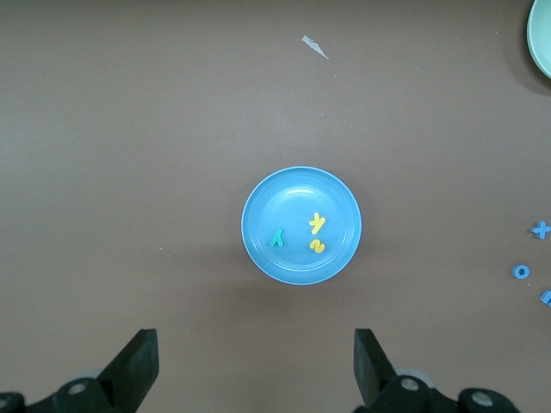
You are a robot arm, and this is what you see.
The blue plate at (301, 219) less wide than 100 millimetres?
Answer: no
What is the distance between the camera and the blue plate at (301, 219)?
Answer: 565 millimetres
